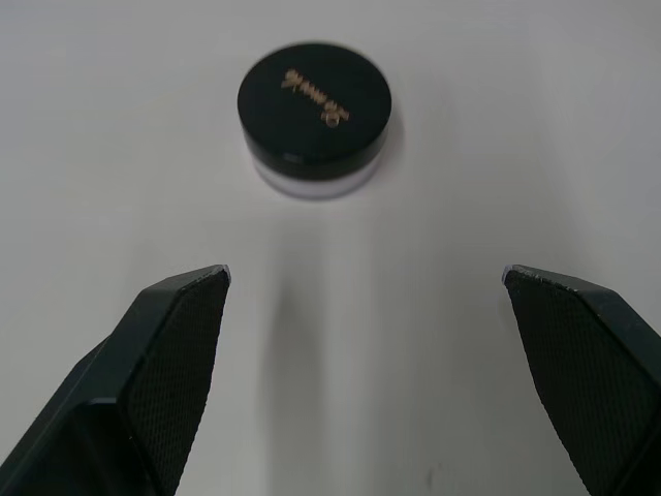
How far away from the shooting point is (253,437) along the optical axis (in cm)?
11.9

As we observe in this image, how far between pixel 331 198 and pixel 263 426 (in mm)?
80

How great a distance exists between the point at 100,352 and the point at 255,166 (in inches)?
4.11

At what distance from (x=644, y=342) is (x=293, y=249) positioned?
10.4 cm

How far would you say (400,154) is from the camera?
0.16 meters

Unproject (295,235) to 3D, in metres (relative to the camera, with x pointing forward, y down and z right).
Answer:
(0.146, -0.004, -0.013)

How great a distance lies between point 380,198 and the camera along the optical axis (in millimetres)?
152

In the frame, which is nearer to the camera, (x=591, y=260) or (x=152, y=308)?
(x=152, y=308)

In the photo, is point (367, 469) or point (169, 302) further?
point (367, 469)

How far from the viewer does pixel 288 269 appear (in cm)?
14.1

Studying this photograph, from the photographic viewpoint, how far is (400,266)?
0.14m

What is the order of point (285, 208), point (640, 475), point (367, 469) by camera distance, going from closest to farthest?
1. point (640, 475)
2. point (367, 469)
3. point (285, 208)

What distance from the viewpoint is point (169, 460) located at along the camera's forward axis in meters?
0.07

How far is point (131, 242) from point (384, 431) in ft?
0.35

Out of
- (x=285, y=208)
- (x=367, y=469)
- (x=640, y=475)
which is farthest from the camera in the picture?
(x=285, y=208)

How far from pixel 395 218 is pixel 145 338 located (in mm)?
103

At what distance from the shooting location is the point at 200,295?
81 millimetres

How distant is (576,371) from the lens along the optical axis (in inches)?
2.84

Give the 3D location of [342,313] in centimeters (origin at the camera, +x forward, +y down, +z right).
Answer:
(13.5, 2.3, 0.3)

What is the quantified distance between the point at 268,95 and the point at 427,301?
0.290ft

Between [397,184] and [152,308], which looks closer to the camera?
[152,308]

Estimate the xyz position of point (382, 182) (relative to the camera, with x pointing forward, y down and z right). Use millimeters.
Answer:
(155, -24, 19)

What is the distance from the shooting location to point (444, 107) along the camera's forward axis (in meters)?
0.17
